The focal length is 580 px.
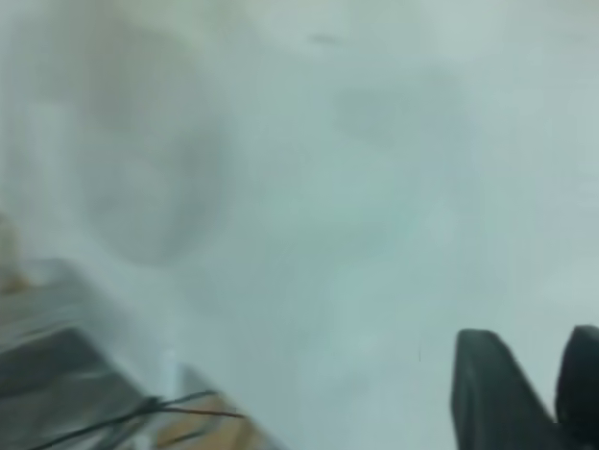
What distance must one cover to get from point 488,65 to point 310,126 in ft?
0.30

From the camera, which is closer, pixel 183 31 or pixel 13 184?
pixel 183 31

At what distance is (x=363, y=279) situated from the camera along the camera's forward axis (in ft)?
0.91

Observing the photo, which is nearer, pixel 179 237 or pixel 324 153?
pixel 324 153

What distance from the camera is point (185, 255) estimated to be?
0.37 metres

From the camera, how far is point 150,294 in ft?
1.33

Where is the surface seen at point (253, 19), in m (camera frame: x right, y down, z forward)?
(-0.023, -0.102, 0.293)

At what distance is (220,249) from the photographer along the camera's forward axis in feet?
1.13

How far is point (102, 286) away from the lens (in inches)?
17.73

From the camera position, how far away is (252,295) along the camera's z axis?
0.33 metres

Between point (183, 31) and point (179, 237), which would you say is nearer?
point (183, 31)

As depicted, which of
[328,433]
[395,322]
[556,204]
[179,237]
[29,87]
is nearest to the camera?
[556,204]

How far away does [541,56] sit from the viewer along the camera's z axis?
0.21 metres

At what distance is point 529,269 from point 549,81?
0.07 metres

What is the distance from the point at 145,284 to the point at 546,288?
0.900ft

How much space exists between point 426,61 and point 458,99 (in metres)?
0.02

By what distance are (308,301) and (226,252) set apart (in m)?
0.07

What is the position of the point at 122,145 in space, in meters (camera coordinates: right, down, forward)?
(-0.119, -0.053, 0.394)

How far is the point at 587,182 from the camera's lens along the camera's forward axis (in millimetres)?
204

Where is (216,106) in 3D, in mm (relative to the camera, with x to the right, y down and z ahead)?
(-46, -66, 324)

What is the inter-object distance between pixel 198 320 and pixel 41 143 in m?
0.21

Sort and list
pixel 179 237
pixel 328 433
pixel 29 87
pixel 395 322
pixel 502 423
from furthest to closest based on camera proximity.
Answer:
pixel 29 87, pixel 179 237, pixel 328 433, pixel 395 322, pixel 502 423

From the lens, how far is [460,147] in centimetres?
23.2
